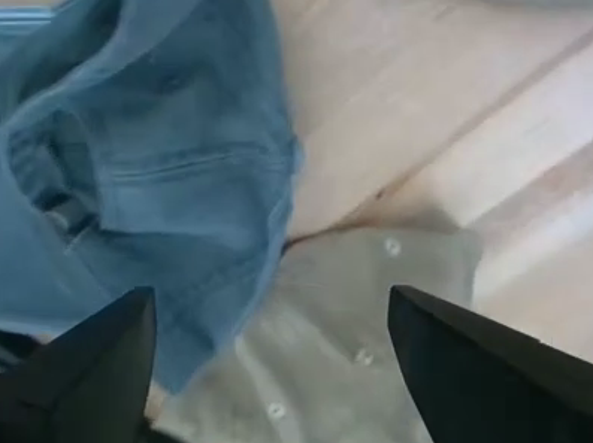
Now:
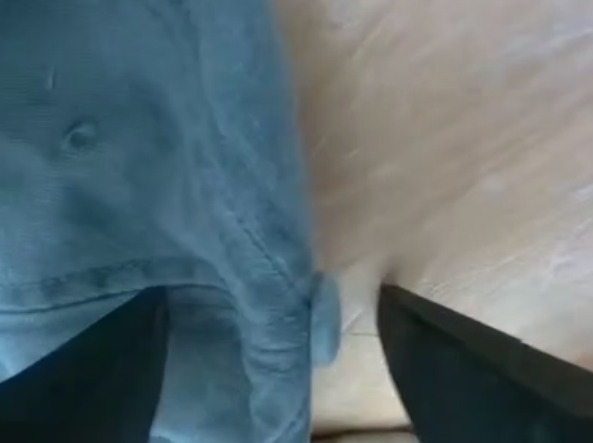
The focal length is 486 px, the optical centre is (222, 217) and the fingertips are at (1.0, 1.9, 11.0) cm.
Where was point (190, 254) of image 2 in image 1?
[241, 136]
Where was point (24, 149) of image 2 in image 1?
[141, 92]
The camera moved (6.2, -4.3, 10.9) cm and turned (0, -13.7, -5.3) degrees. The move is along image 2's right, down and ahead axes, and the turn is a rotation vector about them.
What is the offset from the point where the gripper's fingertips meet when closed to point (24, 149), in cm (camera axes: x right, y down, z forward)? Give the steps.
In image 1: (141, 92)
Lens distortion: small
Corrected for the turn = (141, 92) rotated by (0, 13.7, 5.3) degrees = (270, 91)
Shift in x = 270 - 24 = 246 px
Pixels from centre = 270 - 222 = 48 px
Depth = (focal length × move right - pixels from centre × move ahead) / shift = (486 × 6.2 - 48 × 10.9) / 246 = (3013.2 - 523.2) / 246 = 2490 / 246 = 10.1 cm
Right of the camera = (x - centre x) × depth / focal length = (24 - 222) × 10.1 / 486 = -4.1 cm
Down from the camera = (y - centre y) × depth / focal length = (149 - 217) × 10.1 / 486 = -1.4 cm
From the fingertips = (right, down, depth) - fingertips = (-4.1, -1.4, 10.1) - (1.0, 1.9, 11.0) = (-5.1, -3.3, -0.9) cm
Between the fingers? no
